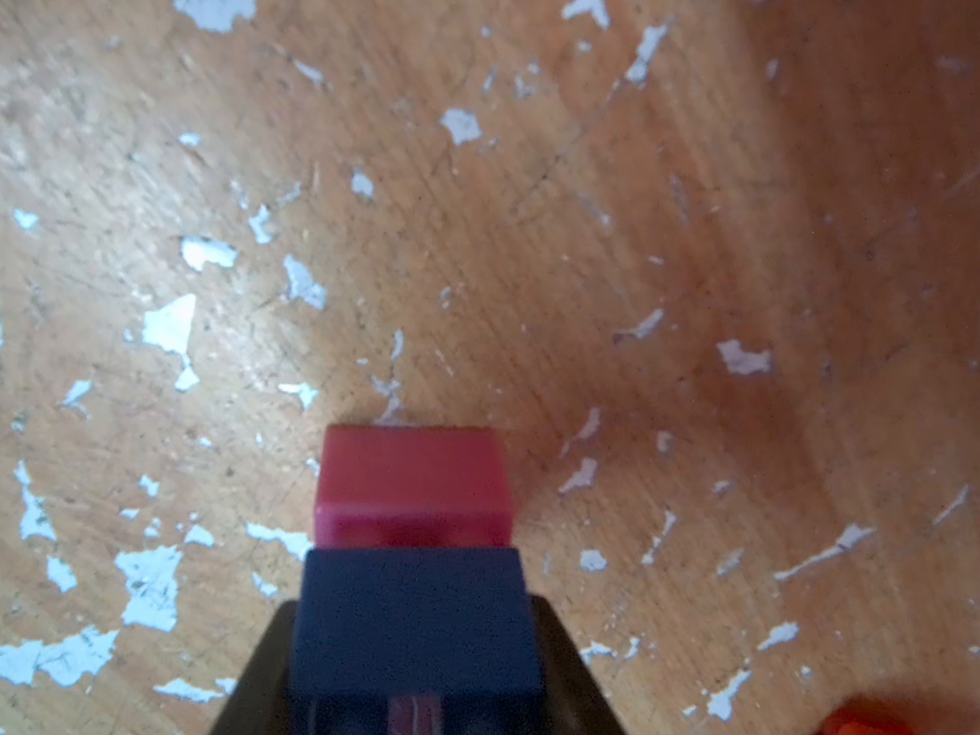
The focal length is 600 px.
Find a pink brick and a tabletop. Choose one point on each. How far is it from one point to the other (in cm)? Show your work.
Pink brick: pixel (411, 486), depth ≈ 9.7 cm
Tabletop: pixel (38, 138), depth ≈ 8.8 cm
Offset in the image plane ≈ 7.4 cm
Depth offset = 9.7 − 8.8 = 0.9 cm
Distance = √(offset in the image plane² + depth offset²) = √(7.4² + 0.9²) = 7.5 cm
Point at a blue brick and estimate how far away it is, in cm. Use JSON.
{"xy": [415, 644], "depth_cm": 7.7}
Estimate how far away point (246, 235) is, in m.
0.095
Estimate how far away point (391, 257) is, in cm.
9.7
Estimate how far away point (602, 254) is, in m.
0.098
